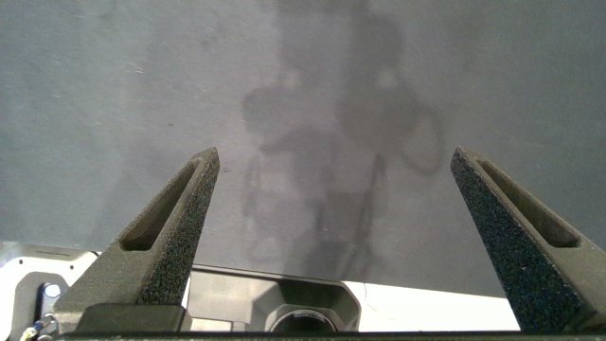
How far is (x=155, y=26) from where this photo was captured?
20.5 centimetres

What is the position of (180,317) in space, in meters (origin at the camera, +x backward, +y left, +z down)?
(-0.061, 0.025, 0.029)

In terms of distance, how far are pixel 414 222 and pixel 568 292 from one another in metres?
0.22

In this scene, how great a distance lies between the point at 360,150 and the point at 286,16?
0.370 feet

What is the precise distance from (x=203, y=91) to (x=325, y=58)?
0.09 m

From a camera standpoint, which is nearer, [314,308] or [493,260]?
[493,260]

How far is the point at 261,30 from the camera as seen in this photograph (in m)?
0.20

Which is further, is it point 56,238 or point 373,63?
point 56,238

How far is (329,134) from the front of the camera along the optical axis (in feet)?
0.80

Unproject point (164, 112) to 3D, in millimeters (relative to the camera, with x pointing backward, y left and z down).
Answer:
(-236, 110, -45)

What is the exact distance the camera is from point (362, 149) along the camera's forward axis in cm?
24.9

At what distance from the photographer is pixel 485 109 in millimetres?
229

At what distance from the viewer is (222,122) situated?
0.787ft

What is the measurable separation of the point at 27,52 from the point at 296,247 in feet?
0.86

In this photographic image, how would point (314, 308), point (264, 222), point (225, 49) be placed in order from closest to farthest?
point (225, 49), point (264, 222), point (314, 308)

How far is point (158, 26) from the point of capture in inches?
8.07

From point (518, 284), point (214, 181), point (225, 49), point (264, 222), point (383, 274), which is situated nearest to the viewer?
point (518, 284)

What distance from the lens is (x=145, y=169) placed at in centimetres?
26.3

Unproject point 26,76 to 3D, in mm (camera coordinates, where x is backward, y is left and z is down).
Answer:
(-225, 206, -70)

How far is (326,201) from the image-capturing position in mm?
277

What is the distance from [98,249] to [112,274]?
1.005 feet

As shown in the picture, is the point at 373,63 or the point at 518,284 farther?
the point at 373,63

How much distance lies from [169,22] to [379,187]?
201 millimetres
